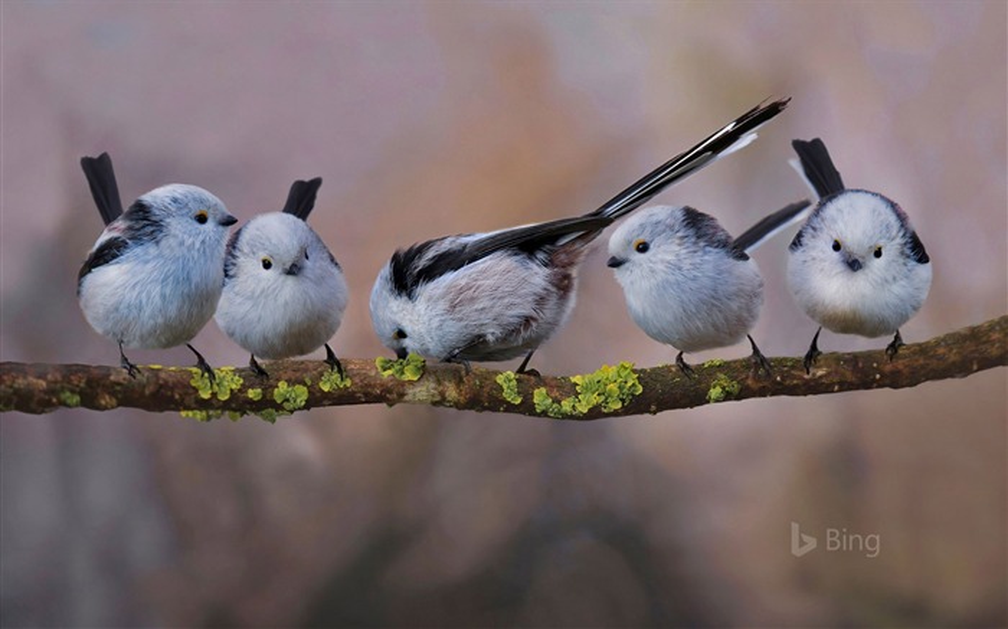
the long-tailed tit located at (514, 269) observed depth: 0.478 metres.
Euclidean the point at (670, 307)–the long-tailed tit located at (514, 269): 0.049 metres.
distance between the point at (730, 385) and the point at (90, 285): 0.179 metres.
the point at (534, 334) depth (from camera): 0.480 metres.
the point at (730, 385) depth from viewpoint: 0.470 metres.
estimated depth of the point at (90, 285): 0.442 metres.
